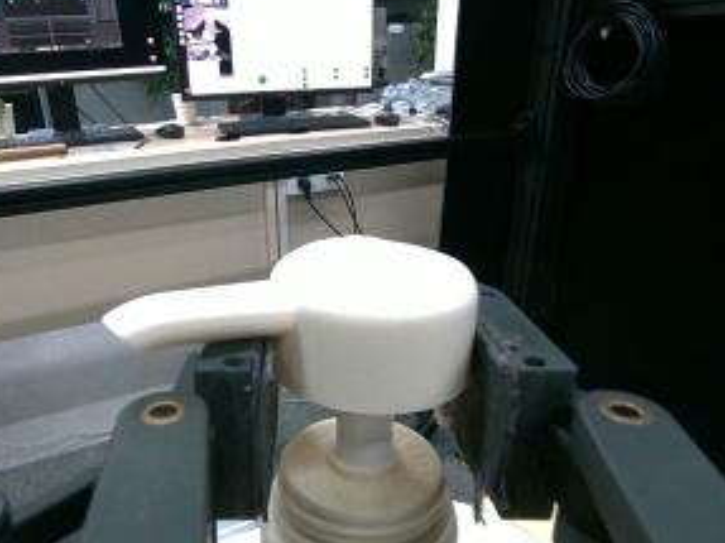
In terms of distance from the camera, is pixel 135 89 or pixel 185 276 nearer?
pixel 185 276

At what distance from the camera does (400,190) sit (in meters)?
1.674

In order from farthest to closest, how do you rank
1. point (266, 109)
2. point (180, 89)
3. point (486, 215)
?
point (266, 109)
point (180, 89)
point (486, 215)

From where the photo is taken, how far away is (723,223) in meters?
1.031

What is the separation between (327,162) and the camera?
1004mm

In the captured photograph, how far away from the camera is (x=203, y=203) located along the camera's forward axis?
1.424 metres

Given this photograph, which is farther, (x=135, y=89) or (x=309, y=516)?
(x=135, y=89)

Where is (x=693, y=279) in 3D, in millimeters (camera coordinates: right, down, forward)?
(628, 15, 1098)

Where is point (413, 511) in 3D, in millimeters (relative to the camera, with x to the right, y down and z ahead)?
(8, 40, 91)

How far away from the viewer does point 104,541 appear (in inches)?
1.95

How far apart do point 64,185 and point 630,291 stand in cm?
110.7

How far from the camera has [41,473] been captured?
4.328ft

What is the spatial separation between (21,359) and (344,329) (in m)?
2.110

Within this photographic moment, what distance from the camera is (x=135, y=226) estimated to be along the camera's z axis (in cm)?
135.8

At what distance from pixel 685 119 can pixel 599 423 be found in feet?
3.784

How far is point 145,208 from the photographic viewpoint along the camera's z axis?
53.37 inches

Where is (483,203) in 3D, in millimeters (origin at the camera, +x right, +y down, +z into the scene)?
(273, -155, 1285)

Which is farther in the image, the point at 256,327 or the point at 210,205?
the point at 210,205

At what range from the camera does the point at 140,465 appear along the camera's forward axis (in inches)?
2.35

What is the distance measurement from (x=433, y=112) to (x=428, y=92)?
0.335 ft

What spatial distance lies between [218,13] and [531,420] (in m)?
1.677

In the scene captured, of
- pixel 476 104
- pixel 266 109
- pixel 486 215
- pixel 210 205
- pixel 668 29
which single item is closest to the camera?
pixel 668 29

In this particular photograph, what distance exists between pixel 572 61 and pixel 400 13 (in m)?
4.467
